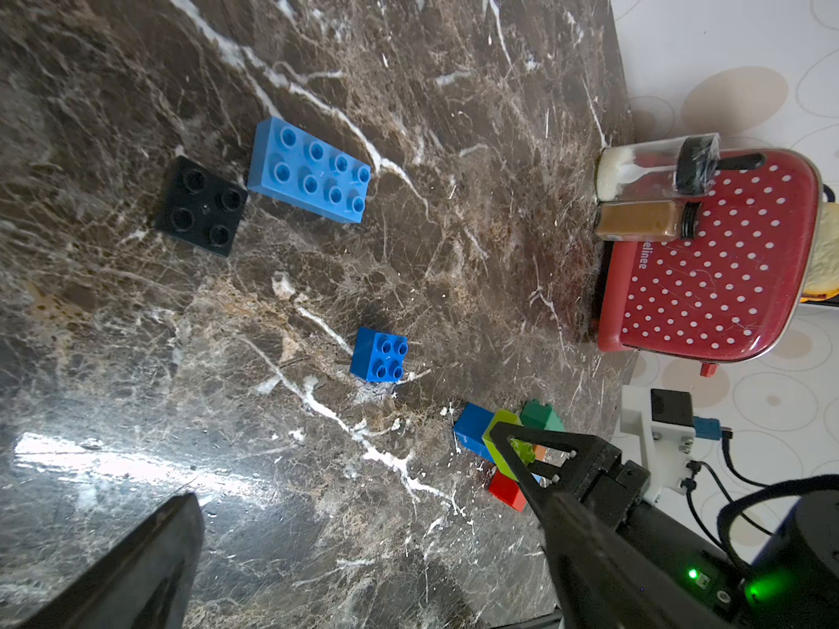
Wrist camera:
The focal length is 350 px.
Determine the left-right offset of the blue brick located at (305, 173) from the fingertips.
33 mm to the left
Up or down, and how much, to bring the fingers in line with the blue brick located at (305, 173) in the wrist camera picture?
66 mm up
How far does the arm still need to advance before the fingertips are even with the blue brick located at (305, 173)?
Approximately 132 mm
